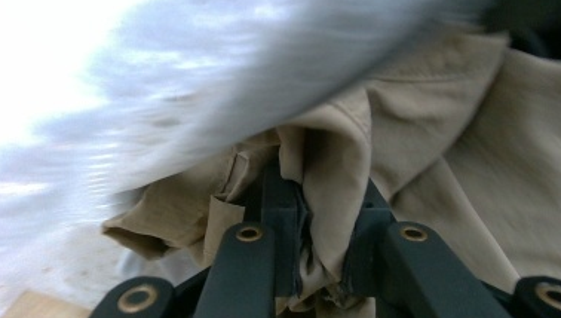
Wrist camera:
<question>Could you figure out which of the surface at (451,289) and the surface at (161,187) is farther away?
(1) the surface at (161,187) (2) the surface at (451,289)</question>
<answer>(1) the surface at (161,187)</answer>
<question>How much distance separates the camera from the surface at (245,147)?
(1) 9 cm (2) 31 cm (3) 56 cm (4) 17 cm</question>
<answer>(1) 9 cm</answer>
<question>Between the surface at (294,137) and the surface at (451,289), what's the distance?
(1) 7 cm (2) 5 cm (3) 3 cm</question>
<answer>(2) 5 cm</answer>
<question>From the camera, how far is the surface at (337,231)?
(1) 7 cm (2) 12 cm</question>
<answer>(1) 7 cm</answer>
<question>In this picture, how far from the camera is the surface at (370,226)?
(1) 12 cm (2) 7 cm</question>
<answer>(2) 7 cm</answer>
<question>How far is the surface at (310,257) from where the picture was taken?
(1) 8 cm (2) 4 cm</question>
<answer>(1) 8 cm</answer>
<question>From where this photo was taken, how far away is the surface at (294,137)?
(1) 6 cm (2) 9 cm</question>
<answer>(2) 9 cm</answer>
